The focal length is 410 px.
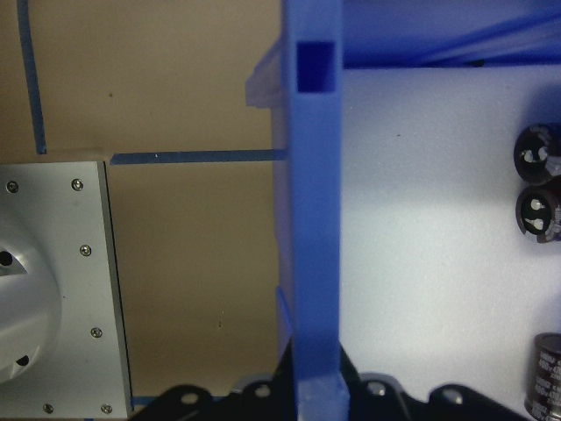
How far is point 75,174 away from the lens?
36.1 cm

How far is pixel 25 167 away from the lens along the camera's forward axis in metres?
0.36

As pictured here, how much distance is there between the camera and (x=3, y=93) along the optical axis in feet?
1.18

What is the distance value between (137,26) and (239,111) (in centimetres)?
11.1

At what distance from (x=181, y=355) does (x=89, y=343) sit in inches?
3.46

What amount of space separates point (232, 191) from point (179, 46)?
13.1cm

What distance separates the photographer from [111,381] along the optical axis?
1.293 feet

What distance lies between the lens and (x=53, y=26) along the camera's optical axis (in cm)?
34.7

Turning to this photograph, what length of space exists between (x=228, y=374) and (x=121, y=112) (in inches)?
10.41

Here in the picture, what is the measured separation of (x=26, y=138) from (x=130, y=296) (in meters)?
0.17

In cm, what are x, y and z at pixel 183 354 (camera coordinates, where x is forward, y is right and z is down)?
(39.4, -9.8, 14.1)

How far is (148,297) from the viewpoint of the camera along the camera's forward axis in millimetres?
386

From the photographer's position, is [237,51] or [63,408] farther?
[63,408]

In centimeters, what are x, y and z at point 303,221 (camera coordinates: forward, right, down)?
(9.3, 0.5, 0.3)

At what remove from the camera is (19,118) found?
0.36 m

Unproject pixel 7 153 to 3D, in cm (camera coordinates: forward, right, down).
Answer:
(36.7, -25.2, -5.1)

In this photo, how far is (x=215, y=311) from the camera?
0.39 meters

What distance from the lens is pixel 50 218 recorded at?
369 millimetres

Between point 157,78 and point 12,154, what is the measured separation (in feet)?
0.50
